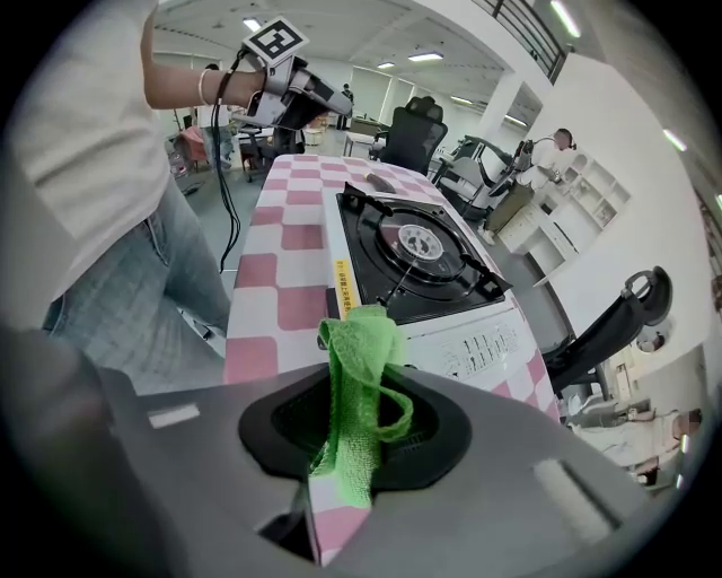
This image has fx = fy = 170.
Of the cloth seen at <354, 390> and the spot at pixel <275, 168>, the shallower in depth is the cloth seen at <354, 390>.
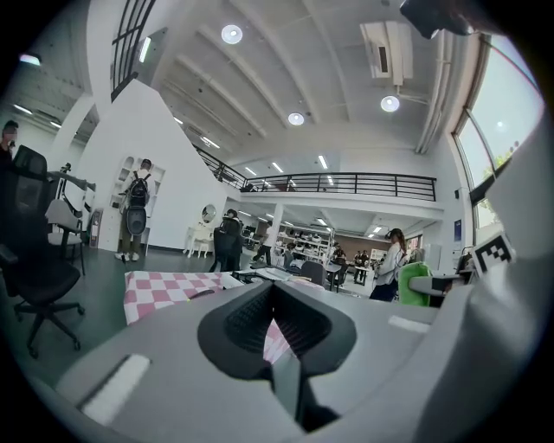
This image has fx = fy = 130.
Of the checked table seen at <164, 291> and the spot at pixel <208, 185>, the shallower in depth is the checked table seen at <164, 291>.
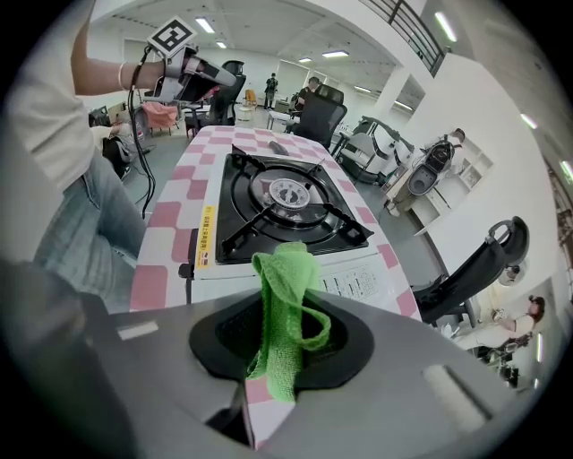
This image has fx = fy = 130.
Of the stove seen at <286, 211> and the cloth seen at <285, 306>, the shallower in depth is the cloth.
